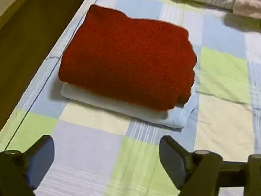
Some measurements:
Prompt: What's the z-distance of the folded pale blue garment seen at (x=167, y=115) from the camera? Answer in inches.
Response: 21.1 inches

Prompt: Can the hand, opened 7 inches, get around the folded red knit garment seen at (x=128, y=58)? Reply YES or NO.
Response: NO

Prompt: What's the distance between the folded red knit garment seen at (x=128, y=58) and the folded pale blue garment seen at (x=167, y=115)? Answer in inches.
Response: 5.9 inches

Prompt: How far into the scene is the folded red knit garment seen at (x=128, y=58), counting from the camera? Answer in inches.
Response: 21.5 inches

